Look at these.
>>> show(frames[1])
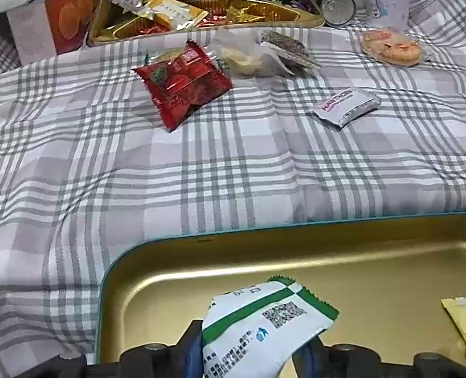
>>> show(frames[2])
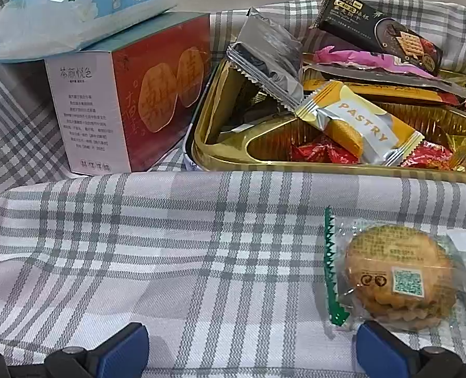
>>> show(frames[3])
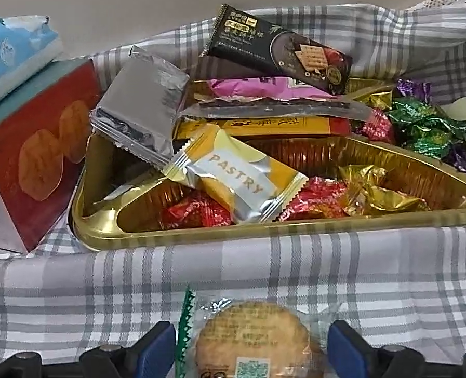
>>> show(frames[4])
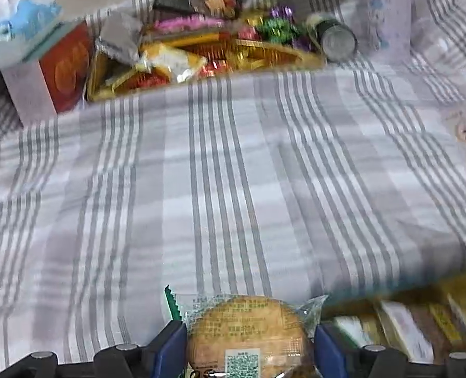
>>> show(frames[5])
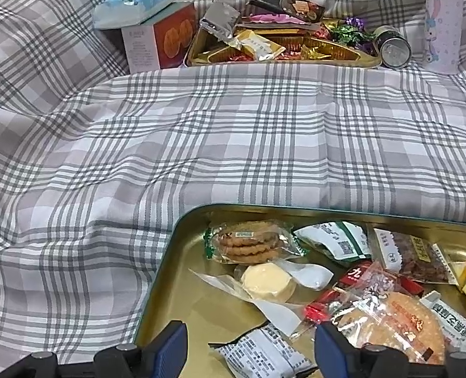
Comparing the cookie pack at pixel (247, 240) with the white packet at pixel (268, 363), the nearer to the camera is the white packet.
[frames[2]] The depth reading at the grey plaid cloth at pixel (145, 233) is 200 millimetres.
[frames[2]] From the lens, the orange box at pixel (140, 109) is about 257 millimetres away.
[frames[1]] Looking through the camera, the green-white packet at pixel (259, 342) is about 115 millimetres away.
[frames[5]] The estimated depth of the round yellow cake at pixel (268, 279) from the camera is 285 millimetres.
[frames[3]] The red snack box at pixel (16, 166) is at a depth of 231 millimetres.
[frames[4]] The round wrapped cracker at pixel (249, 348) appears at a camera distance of 129 millimetres.
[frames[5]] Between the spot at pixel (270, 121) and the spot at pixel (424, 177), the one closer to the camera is the spot at pixel (424, 177).
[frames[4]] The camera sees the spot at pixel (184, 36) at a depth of 473 millimetres.
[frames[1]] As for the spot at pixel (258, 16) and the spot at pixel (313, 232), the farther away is the spot at pixel (258, 16).
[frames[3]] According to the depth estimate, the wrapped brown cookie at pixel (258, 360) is 145 millimetres from the camera.
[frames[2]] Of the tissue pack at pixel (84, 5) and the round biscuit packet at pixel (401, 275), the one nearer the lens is the round biscuit packet.
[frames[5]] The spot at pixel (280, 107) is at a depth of 483 millimetres.
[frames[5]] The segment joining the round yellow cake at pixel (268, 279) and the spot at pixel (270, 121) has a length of 228 millimetres.
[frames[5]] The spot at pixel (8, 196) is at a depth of 391 millimetres.
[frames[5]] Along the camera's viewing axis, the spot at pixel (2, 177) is 396 millimetres out.
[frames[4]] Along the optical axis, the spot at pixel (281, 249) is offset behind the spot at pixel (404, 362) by 182 millimetres.
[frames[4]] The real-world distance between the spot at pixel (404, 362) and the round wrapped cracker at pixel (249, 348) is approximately 60 millimetres.
